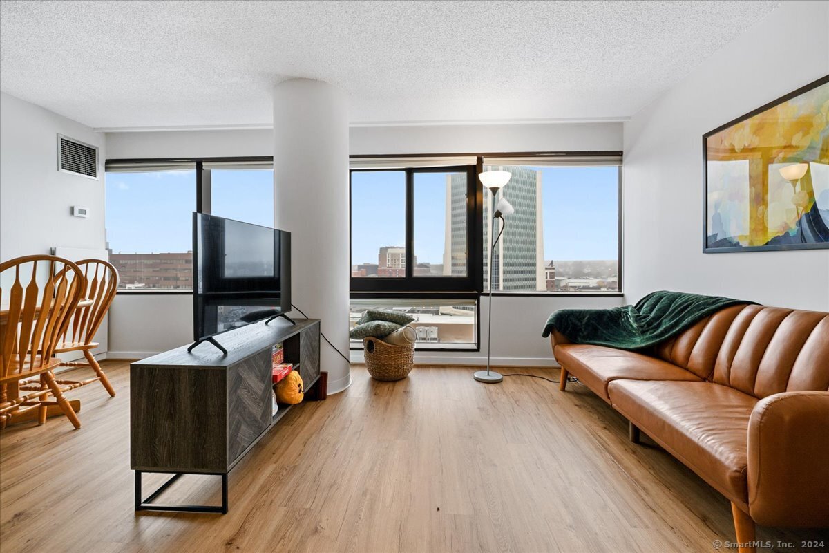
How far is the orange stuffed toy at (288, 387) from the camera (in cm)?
240.0
